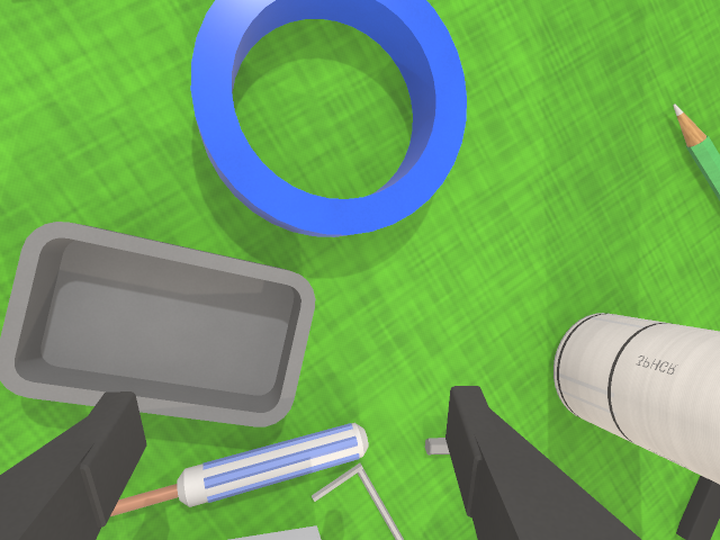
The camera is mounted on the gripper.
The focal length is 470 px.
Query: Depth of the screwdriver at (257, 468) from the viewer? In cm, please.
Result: 17.6 centimetres
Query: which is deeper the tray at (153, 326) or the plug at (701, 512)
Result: the plug
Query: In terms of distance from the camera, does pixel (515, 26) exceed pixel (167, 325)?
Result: yes
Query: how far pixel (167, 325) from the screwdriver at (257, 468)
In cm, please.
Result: 6.4 centimetres
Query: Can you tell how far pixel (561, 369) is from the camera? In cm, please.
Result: 21.6 centimetres
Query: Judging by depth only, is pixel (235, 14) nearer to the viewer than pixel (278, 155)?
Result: yes
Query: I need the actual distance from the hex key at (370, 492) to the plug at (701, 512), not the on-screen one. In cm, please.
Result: 18.2 centimetres
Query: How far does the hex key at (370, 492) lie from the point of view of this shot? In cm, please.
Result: 20.1 centimetres
